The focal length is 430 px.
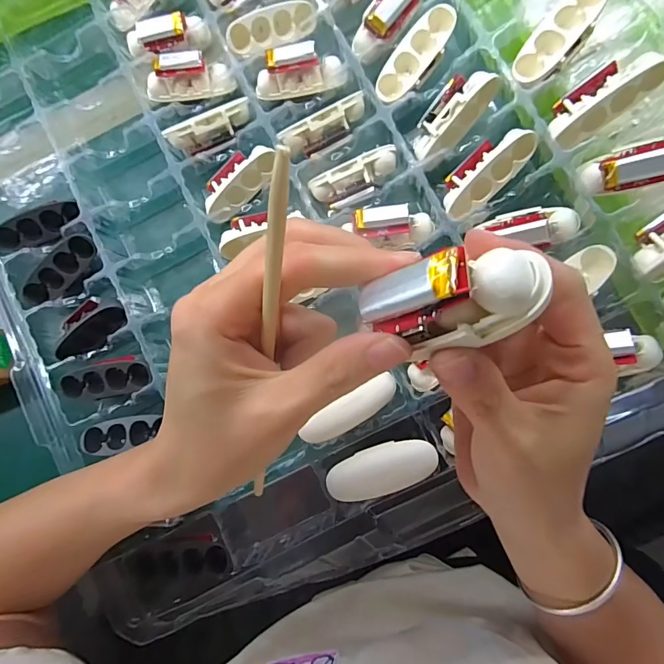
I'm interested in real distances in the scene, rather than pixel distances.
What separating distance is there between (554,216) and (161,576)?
332mm

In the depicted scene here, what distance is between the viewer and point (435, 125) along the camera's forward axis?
0.27m

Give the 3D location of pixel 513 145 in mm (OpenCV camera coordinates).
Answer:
(108, -111, 255)

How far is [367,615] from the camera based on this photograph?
29.2 cm

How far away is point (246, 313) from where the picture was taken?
0.14 m

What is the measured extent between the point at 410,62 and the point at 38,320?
31.2cm

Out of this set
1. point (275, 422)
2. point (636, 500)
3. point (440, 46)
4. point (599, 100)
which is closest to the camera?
point (275, 422)

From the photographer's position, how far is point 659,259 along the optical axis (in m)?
0.23

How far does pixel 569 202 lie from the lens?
0.27 metres

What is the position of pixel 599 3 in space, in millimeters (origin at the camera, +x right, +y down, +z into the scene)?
(152, -187, 244)

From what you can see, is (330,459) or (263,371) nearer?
(263,371)

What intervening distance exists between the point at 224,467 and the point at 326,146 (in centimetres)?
23.4

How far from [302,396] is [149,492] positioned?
0.08m

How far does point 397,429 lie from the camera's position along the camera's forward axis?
0.885 ft

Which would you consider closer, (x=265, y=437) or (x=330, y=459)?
(x=265, y=437)

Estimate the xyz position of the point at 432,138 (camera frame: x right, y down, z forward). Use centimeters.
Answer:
(6.4, -12.4, 27.5)

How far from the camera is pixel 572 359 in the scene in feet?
0.48

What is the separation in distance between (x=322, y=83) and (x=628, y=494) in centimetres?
109.8

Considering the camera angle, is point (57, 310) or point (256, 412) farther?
point (57, 310)

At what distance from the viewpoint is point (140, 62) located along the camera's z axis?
31.3 centimetres

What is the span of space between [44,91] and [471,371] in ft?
1.31

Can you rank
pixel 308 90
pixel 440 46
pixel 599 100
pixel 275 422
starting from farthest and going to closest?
1. pixel 308 90
2. pixel 440 46
3. pixel 599 100
4. pixel 275 422

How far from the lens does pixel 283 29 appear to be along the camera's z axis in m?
0.32
